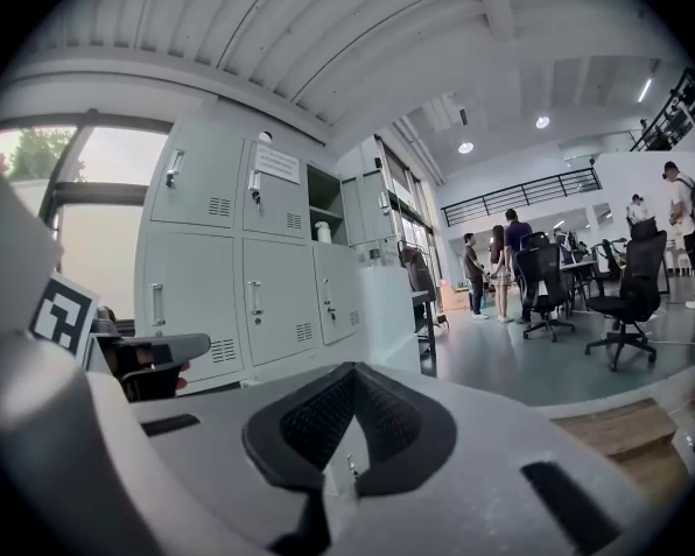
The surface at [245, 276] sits 52.9 cm from the camera.
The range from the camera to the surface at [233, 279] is 50.1 cm.
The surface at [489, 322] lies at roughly 247.9 cm from the camera.
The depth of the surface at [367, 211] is 91.5 cm.
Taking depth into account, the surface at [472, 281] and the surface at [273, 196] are 344.8 cm apart.
